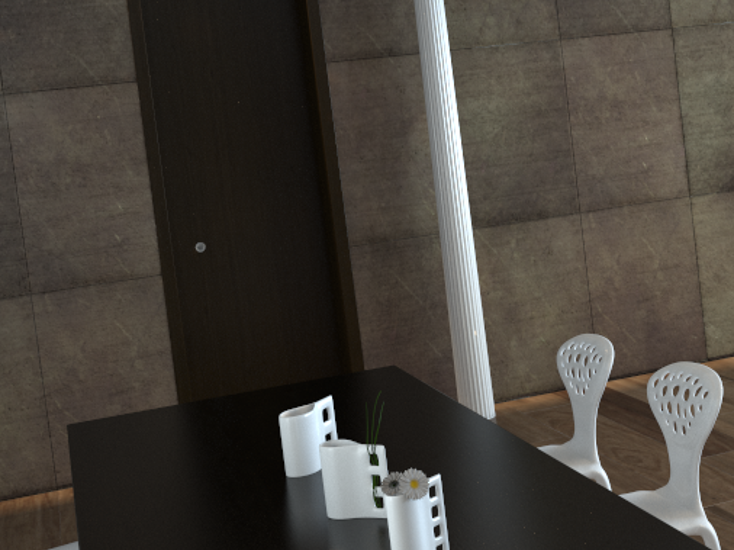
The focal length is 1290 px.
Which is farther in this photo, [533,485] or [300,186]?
[300,186]

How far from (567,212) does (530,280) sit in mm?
451

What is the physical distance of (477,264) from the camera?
284 inches

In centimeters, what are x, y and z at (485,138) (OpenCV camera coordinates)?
(66, -76, 716)

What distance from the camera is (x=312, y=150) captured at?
7.18m

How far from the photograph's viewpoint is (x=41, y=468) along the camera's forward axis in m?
6.76

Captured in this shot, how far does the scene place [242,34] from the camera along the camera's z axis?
7031 millimetres

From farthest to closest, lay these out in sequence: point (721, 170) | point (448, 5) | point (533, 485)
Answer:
point (721, 170) > point (448, 5) > point (533, 485)

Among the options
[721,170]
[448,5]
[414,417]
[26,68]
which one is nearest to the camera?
[414,417]

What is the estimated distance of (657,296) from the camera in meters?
7.50

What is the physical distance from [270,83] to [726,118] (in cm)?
271

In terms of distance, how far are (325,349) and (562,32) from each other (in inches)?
88.1

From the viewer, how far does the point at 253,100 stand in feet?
23.2

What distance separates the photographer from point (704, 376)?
12.1 ft

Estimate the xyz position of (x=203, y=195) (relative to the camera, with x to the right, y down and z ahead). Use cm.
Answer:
(-88, -44, 706)

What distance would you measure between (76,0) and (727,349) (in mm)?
4206

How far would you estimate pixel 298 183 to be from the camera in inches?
282

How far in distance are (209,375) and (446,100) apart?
6.44 feet

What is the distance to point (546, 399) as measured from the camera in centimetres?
724

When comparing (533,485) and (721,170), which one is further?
(721,170)

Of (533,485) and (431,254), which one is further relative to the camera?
(431,254)

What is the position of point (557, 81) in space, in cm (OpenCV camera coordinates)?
(109, -110, 724)

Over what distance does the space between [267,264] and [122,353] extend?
91 cm
